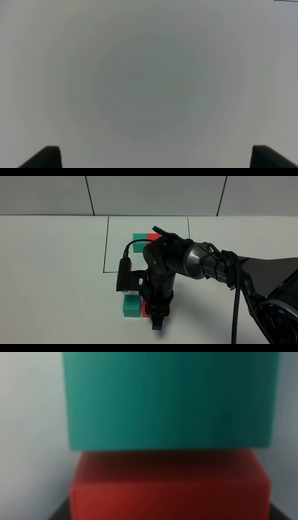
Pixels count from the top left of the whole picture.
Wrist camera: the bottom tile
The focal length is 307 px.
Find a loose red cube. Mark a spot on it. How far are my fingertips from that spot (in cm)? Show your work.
Where the fingertips would meet: at (157, 496), depth ≈ 11.6 cm
Loose red cube: at (169, 495), depth ≈ 8.1 cm
Forward = object depth - fingertip depth = 8.1 - 11.6 = -3.5 cm
Right of the fingertips ≈ 0.2 cm
Down from the fingertips ≈ -1.2 cm
Distance = √(forward² + right² + down²) = √((-3.5)² + 0.2² + (-1.2)²) = 3.7 cm
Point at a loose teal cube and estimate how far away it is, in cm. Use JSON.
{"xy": [169, 354], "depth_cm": 7.2}
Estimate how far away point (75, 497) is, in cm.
7.4
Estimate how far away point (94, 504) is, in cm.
7.6
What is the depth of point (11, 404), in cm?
11.6
